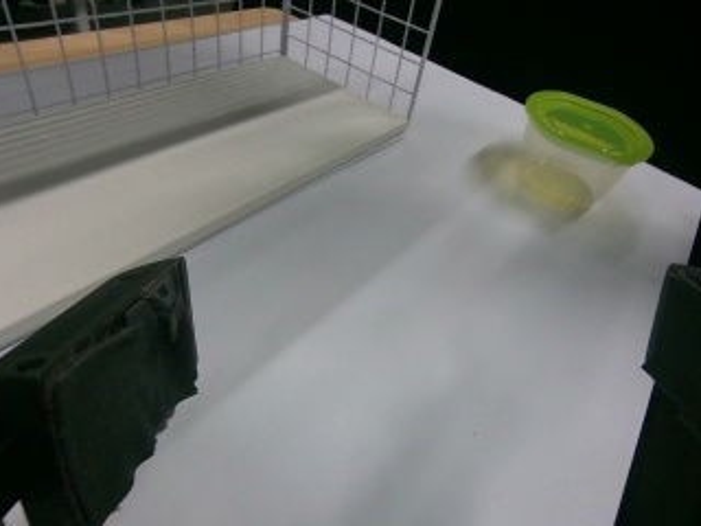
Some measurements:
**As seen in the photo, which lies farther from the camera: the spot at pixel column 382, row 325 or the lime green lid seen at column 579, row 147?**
The lime green lid seen at column 579, row 147.

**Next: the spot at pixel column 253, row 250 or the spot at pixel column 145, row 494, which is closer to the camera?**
The spot at pixel column 145, row 494.

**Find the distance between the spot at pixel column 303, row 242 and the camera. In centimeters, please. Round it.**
Approx. 30 centimetres.

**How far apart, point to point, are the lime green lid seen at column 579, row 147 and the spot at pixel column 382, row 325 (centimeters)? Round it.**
Approx. 21 centimetres.

